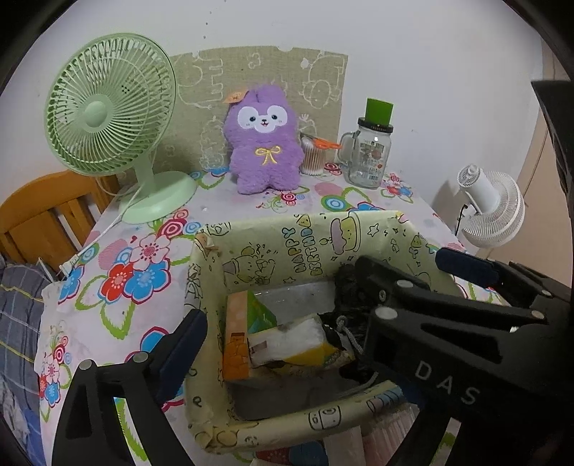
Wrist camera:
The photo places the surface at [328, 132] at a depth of 46.2 centimeters.
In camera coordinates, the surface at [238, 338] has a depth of 14.3 centimeters.
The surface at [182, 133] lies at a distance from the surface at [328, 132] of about 33.4 centimeters.
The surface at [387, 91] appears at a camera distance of 39.5 centimeters.
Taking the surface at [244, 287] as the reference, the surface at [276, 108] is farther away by 12.8 centimeters.
